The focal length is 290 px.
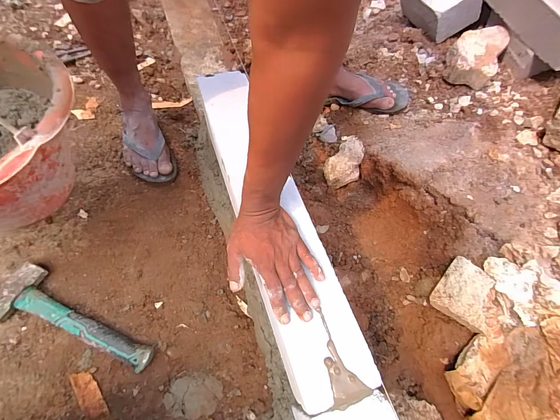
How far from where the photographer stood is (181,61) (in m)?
0.955

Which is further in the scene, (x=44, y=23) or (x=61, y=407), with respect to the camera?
(x=44, y=23)

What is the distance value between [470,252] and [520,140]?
0.323 meters

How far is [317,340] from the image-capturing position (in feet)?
1.236

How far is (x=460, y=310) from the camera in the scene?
1.670ft

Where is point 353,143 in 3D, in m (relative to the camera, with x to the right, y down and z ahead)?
(0.186, -0.168, 0.739)

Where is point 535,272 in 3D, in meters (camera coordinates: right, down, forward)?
(0.446, 0.109, 0.511)

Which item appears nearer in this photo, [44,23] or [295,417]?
[295,417]

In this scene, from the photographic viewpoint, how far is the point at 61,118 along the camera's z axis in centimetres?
38.7

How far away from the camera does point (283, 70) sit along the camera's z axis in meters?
0.250

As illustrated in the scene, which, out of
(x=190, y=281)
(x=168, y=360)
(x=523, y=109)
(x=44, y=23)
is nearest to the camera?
(x=168, y=360)

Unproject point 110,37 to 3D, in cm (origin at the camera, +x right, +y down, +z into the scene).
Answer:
(-31.3, -31.9, 54.2)

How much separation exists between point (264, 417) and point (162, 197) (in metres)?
0.499

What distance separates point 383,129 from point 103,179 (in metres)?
0.696

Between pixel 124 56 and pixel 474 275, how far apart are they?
30.80 inches

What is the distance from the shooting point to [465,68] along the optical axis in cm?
74.2

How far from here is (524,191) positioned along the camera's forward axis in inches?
24.12

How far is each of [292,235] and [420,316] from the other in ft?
1.179

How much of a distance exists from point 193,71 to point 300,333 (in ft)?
2.876

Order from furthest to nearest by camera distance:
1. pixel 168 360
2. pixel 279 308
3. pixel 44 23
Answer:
1. pixel 44 23
2. pixel 168 360
3. pixel 279 308

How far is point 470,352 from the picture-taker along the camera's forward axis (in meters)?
0.506

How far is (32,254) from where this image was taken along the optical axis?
1.867 ft

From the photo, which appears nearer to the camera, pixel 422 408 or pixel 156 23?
pixel 422 408
